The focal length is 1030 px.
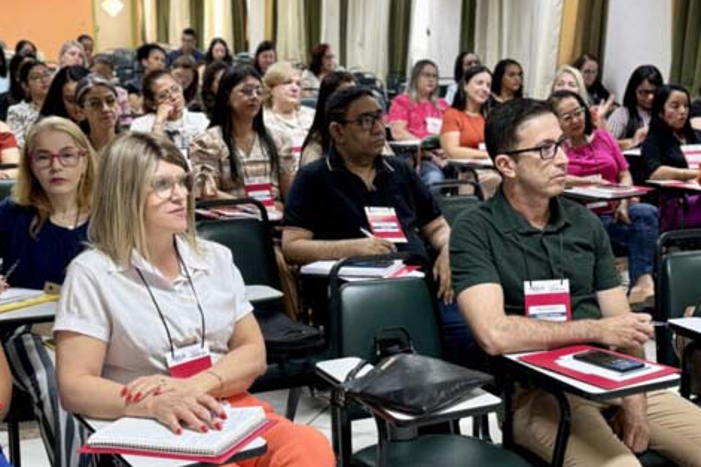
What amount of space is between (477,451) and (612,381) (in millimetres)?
404

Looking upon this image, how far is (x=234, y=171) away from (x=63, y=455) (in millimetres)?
2570

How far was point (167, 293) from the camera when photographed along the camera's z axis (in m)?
2.46

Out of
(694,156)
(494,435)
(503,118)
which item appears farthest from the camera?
(694,156)

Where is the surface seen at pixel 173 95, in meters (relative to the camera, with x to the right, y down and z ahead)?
(-0.97, -0.75, 5.78)

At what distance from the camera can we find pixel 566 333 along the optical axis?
263cm

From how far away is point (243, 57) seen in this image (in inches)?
584

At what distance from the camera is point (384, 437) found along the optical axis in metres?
2.30

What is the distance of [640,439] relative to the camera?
255 cm

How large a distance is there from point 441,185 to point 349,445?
262 centimetres

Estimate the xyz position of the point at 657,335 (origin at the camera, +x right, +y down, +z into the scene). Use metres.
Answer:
(0.95, 0.31, 3.13)

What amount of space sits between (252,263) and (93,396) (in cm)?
134

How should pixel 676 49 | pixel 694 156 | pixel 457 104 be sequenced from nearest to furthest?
1. pixel 694 156
2. pixel 457 104
3. pixel 676 49

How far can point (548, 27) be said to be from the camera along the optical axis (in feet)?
35.5

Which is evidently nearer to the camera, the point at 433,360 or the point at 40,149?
the point at 433,360

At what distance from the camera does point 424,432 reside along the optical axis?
9.45 feet

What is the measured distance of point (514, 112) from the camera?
9.34 ft

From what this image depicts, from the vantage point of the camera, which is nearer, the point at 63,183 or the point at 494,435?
the point at 63,183

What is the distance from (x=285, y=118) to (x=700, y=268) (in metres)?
3.03

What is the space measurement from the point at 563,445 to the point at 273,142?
9.15 ft

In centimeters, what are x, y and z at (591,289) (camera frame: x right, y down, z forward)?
(68, 16, 286)

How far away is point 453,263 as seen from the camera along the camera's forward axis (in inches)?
108

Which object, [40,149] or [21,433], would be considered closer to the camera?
[40,149]
